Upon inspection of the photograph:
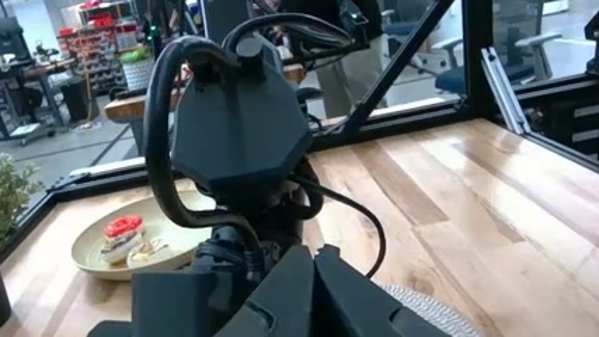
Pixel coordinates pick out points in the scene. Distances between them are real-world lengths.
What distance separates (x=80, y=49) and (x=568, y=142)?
3955 millimetres

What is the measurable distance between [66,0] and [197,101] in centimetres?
438.4

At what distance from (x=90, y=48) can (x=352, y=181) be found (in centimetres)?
388.7

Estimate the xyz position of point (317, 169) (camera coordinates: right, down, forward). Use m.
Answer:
(0.027, 0.002, 0.716)

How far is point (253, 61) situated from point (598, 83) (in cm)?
82.3

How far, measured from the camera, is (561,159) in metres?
0.593

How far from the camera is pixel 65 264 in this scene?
0.544 m

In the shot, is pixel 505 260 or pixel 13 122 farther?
pixel 13 122

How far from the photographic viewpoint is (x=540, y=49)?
99.58 inches

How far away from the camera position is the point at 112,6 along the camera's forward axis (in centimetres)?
383.3

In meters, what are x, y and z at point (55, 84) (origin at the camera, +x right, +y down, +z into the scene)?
(-2.176, -0.743, 3.959)

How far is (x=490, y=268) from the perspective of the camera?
391mm

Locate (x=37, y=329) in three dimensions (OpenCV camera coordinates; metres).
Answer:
(-0.256, 0.156, 0.419)

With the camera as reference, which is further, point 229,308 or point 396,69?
point 396,69

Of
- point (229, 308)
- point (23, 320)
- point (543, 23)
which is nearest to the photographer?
point (229, 308)

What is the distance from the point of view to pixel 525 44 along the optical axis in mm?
2521

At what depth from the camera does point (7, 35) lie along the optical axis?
150.47 inches

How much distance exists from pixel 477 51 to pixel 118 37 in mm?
3688

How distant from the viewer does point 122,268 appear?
498mm

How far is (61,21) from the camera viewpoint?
3.899m

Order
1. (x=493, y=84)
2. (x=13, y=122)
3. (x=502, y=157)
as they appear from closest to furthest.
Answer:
(x=502, y=157)
(x=493, y=84)
(x=13, y=122)

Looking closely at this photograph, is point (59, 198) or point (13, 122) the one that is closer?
point (59, 198)

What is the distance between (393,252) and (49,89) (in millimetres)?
4206
